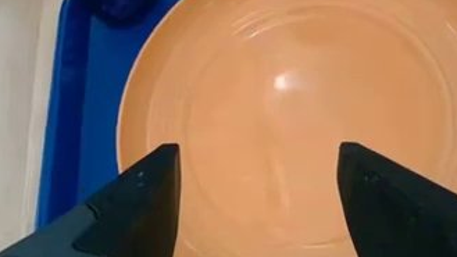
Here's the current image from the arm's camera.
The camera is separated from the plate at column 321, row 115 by 295 millimetres.
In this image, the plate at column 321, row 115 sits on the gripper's right.
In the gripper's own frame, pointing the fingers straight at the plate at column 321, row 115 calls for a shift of 54 millimetres right and 60 millimetres down.
